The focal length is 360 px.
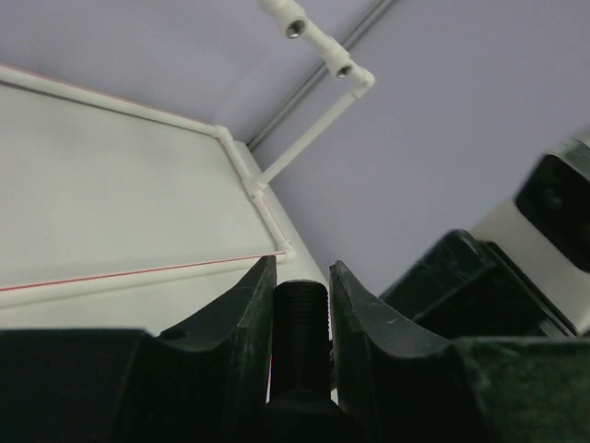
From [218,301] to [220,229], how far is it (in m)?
0.657

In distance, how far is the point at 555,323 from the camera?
0.134 metres

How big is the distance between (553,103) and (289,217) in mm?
660

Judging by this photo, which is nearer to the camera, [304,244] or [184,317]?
[184,317]

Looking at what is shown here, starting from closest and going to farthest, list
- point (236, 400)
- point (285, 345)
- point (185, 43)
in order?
point (236, 400) < point (285, 345) < point (185, 43)

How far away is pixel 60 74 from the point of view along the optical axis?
0.635m

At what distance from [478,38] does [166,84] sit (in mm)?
684

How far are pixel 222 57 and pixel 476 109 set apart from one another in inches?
22.25

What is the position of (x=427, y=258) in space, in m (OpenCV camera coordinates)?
(0.053, 0.015, 0.149)

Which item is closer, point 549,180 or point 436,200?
point 549,180

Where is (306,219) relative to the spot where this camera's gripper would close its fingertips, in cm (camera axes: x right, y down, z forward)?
(1.8, -2.7, 85.3)

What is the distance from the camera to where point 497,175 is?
0.753 m

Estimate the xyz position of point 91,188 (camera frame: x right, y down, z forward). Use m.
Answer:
(-0.331, -0.053, 0.569)

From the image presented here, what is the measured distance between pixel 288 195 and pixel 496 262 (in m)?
0.908

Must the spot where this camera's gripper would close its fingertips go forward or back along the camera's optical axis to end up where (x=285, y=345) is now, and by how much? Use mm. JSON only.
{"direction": "back", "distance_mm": 35}

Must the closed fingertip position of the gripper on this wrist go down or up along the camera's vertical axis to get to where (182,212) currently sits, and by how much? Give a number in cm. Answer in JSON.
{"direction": "up", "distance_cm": 3.7}

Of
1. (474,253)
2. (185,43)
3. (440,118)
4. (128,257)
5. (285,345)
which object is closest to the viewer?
(285,345)

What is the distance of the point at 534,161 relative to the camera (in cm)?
71.7

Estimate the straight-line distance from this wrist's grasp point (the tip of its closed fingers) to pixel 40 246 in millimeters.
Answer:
453

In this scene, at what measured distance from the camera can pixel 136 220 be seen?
595 mm

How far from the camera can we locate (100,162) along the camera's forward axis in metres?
0.613

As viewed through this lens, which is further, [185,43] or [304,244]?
[304,244]

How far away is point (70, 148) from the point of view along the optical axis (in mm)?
586

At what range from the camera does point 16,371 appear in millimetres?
32

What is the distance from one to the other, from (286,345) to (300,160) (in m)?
0.924

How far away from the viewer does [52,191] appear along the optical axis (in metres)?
0.515

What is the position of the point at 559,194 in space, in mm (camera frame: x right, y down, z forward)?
(96, -10, 132)
